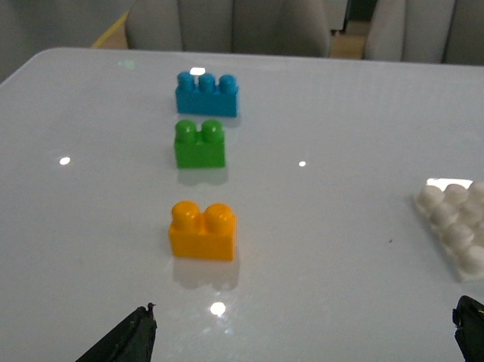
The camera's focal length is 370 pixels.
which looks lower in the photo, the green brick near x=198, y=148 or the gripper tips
The gripper tips
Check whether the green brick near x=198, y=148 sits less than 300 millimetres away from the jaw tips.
No
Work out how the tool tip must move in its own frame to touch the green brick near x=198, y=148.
87 millimetres to the left, then 84 millimetres down, then 377 millimetres forward
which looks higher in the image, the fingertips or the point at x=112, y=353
The fingertips
